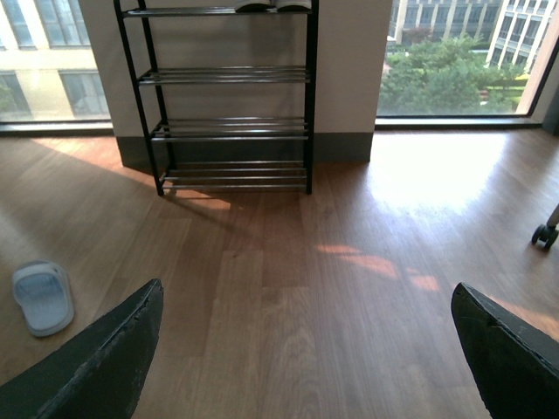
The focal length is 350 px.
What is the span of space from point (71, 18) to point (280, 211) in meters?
1.158

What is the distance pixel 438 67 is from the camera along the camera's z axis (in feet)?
5.118

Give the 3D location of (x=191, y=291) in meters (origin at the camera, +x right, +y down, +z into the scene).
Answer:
(-0.197, 0.173, 0.778)

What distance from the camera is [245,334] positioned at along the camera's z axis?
0.680 metres

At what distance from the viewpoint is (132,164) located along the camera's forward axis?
1.320 meters

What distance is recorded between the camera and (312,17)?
0.920 meters

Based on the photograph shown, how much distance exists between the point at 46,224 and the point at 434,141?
4.948 ft

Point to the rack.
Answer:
[231,131]

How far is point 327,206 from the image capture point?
3.542ft

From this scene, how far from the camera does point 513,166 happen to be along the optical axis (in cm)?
132.4

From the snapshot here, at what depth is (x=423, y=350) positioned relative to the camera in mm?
648

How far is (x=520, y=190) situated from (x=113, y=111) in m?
1.423

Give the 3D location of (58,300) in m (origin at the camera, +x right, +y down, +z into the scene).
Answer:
(-0.473, 0.187, 0.739)

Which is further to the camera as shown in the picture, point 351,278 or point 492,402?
point 351,278

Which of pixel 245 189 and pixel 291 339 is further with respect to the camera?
pixel 245 189

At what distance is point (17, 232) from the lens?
97.0 cm

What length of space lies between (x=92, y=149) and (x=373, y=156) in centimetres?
118.7

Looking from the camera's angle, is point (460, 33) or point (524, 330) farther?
point (460, 33)
